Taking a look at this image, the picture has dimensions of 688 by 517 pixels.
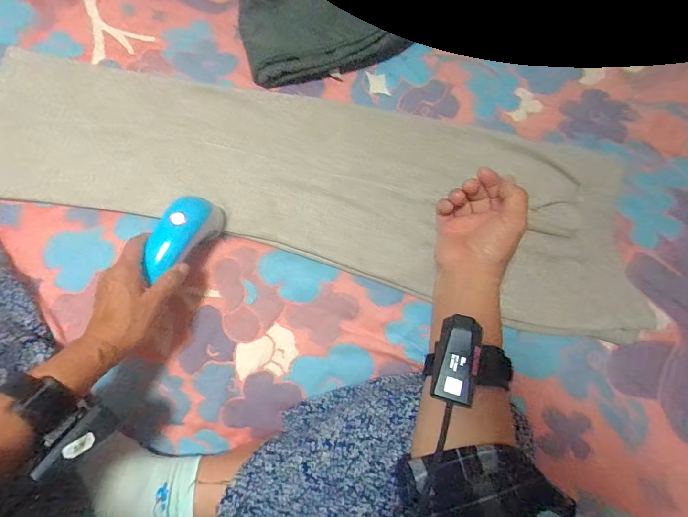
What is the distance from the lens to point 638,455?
47.2cm

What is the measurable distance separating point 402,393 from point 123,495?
319 millimetres

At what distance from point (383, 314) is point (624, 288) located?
0.945 ft

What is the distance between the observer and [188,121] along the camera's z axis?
521mm

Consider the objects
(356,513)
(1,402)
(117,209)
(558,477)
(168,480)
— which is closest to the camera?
(1,402)

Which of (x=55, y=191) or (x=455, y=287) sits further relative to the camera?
(x=55, y=191)

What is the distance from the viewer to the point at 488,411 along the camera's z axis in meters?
0.325

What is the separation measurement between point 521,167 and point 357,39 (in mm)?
299

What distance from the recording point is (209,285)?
0.477m

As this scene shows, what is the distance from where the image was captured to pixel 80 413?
1.073 ft

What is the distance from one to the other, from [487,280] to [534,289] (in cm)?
16.7

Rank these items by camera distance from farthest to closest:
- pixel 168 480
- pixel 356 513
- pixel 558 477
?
pixel 558 477 > pixel 168 480 > pixel 356 513

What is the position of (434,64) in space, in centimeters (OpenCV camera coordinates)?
(13.9, -30.3, 56.3)

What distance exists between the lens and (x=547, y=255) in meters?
0.496

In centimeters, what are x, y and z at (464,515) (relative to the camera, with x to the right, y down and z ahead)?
(8.9, 19.1, 28.4)

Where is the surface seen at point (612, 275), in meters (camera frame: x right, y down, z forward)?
(0.330, 0.020, 0.471)

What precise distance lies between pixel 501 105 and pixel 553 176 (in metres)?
0.141

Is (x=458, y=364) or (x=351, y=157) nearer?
(x=458, y=364)

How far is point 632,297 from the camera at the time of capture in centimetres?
45.4

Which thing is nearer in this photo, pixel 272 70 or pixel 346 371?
pixel 346 371

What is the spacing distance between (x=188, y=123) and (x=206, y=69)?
9.8 cm

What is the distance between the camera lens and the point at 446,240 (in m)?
0.390

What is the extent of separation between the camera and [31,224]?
48.0 cm
